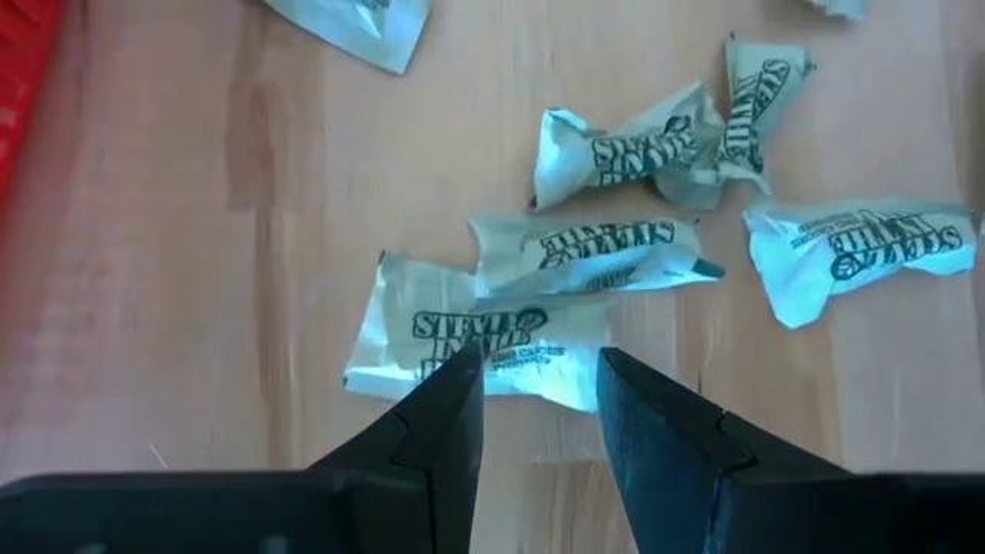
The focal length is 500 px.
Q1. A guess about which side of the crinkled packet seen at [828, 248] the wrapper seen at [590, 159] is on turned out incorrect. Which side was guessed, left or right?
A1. right

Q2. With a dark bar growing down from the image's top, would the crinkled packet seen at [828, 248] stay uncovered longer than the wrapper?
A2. yes

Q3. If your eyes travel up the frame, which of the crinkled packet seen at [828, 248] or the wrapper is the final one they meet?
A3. the wrapper

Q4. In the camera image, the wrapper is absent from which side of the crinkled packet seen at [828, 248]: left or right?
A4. right

